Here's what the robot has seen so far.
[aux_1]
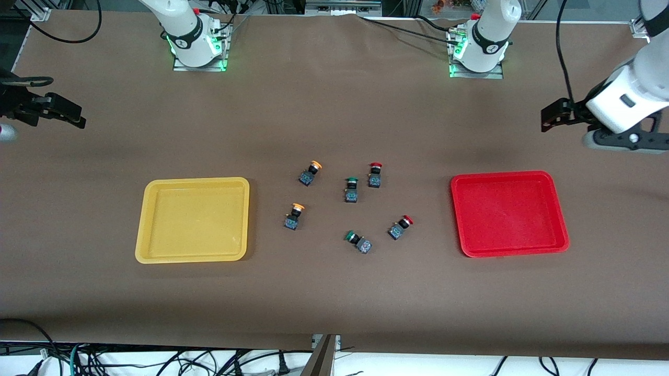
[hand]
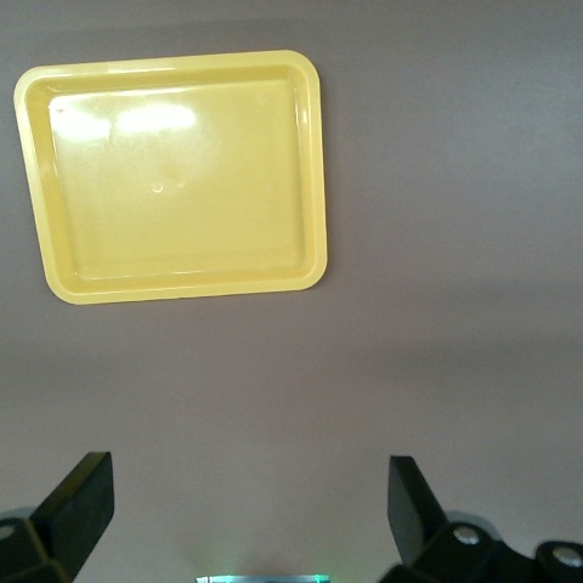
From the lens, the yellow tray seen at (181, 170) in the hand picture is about 555 mm away.
